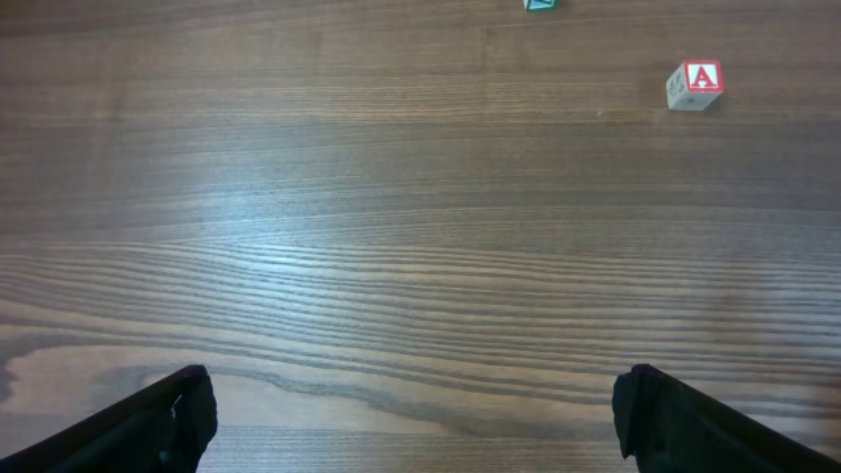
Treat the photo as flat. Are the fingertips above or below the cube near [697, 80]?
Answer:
The fingertips appear below the cube near [697, 80] in the photo.
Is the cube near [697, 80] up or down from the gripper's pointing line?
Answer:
Shift up.
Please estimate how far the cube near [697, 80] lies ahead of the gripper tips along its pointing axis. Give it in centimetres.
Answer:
30.0 centimetres from the fingertips.
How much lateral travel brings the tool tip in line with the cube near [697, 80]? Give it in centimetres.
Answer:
Something like 22.6 centimetres right.
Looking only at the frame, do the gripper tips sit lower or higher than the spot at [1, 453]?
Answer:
The gripper tips are higher in the frame.
